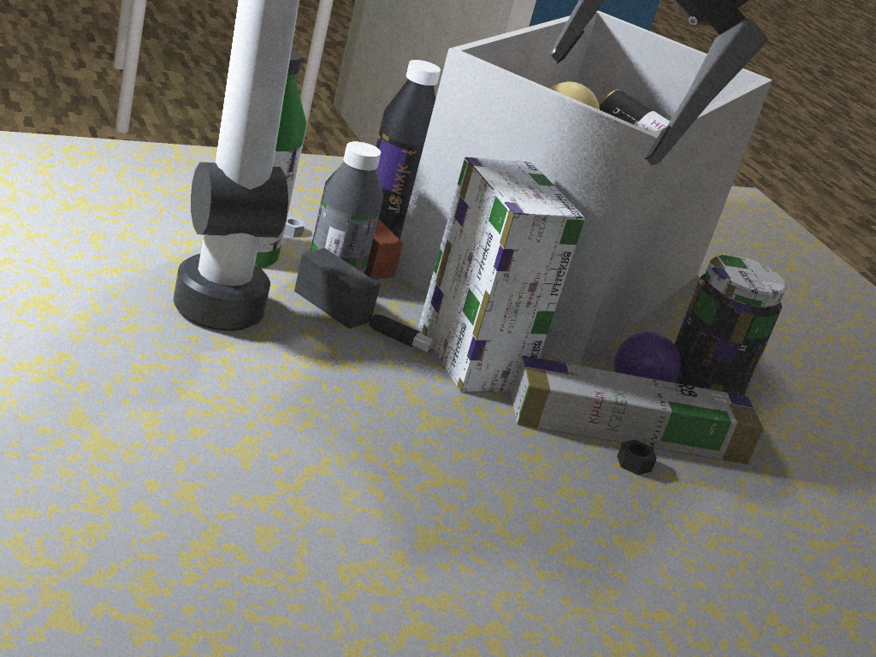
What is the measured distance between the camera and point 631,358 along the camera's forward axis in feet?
3.641

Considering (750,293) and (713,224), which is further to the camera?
(713,224)

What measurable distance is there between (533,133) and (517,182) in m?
0.075

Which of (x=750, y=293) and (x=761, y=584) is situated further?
(x=750, y=293)

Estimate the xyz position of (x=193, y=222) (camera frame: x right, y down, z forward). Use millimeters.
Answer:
(-194, -84, 1050)

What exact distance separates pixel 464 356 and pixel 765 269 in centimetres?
28.4

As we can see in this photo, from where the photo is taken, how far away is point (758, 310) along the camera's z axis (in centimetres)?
111.2

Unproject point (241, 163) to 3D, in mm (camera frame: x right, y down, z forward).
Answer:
(-150, -126, 1012)

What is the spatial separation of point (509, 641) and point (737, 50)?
1.298 feet

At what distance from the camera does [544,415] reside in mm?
1048

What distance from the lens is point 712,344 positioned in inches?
44.44

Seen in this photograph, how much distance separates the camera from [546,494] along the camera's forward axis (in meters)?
0.978

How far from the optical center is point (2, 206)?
3.793ft

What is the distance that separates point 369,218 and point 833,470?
44.7 cm

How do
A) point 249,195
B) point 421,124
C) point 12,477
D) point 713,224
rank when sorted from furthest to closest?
point 713,224
point 421,124
point 249,195
point 12,477

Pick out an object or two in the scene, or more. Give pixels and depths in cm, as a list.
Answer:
- plug [400, 332]: 111.2 cm

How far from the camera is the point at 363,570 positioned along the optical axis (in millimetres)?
853

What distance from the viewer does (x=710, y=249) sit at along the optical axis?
4.813ft
